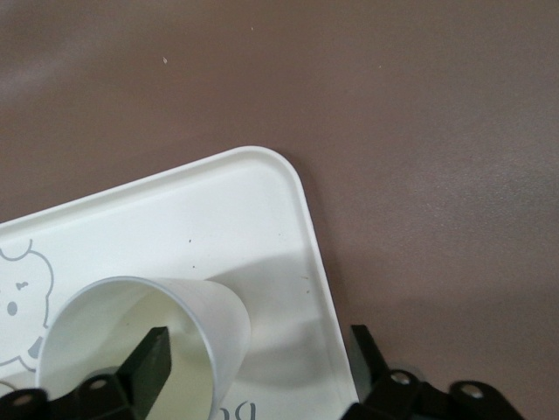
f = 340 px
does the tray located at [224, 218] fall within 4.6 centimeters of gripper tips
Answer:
No.
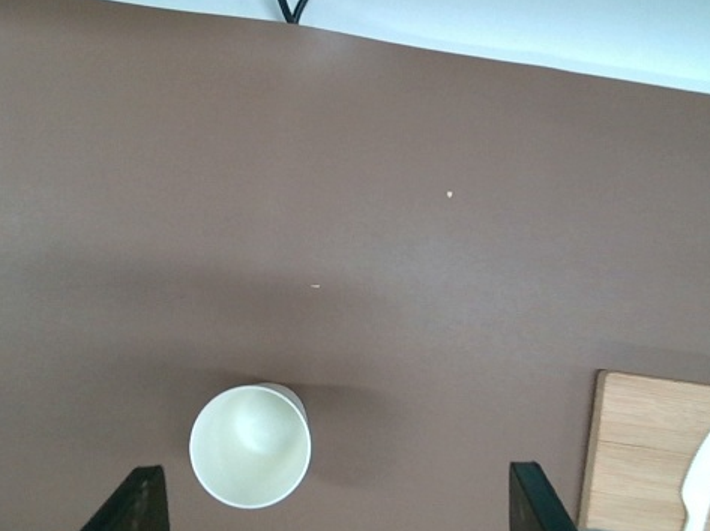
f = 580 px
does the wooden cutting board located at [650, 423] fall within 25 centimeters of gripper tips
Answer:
No.
